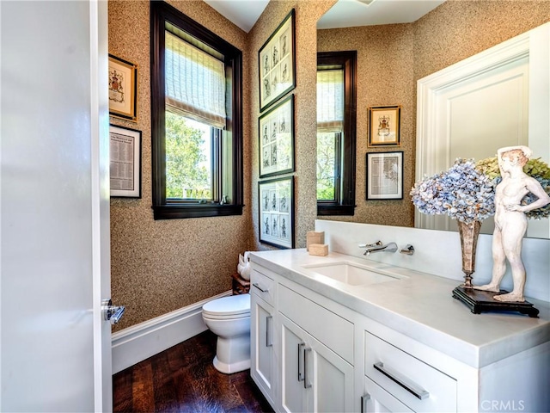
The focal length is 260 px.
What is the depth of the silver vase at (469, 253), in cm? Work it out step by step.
Endpoints: (469, 222), (469, 287)
True span ≈ 21.8 cm
Span in pixels = 287 − 222 = 65 px
Distance from the camera = focal length × true span ÷ span in pixels = 260 × 21.8 ÷ 65 = 87.2 cm
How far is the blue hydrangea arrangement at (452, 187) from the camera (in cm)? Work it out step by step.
Endpoints: (410, 191), (495, 191)
True span ≈ 27.2 cm
Span in pixels = 495 − 410 = 85 px
Distance from the camera = focal length × true span ÷ span in pixels = 260 × 27.2 ÷ 85 = 83.2 cm
